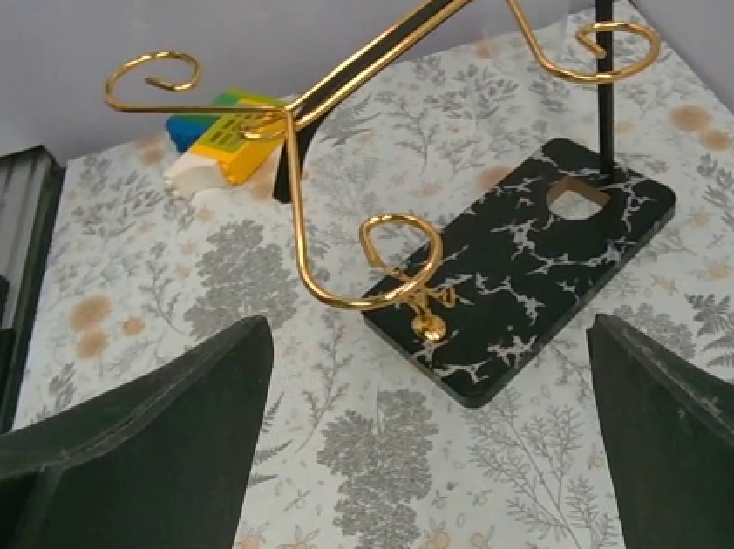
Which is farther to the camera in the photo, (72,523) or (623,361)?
(623,361)

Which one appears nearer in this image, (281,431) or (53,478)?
(53,478)

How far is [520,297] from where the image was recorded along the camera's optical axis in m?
0.536

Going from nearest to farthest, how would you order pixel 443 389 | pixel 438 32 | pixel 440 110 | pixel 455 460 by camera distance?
pixel 455 460 → pixel 443 389 → pixel 440 110 → pixel 438 32

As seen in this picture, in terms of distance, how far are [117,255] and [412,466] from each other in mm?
389

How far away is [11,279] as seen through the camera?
73.2 cm

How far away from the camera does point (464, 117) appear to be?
724 mm

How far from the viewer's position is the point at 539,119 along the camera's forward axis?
2.272ft

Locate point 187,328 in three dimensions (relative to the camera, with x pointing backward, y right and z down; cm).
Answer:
(-62.7, -15.7, 4.7)

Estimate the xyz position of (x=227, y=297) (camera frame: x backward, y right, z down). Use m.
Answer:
(-0.640, -0.125, 0.020)

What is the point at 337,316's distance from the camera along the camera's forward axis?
1.949ft

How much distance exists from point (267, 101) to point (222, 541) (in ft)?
2.291

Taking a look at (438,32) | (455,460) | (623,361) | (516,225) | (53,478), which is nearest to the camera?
(53,478)

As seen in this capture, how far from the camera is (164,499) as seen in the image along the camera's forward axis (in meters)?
0.097

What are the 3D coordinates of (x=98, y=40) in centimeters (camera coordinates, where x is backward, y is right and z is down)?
(-78.0, -29.7, -26.1)

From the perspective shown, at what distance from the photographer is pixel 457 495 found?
47.0cm

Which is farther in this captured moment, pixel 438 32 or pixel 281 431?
pixel 438 32

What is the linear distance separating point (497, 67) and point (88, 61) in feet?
1.529

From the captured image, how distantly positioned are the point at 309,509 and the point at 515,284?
0.750ft

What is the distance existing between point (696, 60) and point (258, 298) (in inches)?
20.22

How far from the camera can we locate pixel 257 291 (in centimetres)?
63.4

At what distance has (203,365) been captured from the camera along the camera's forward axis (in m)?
0.114

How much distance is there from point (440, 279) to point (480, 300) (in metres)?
0.041
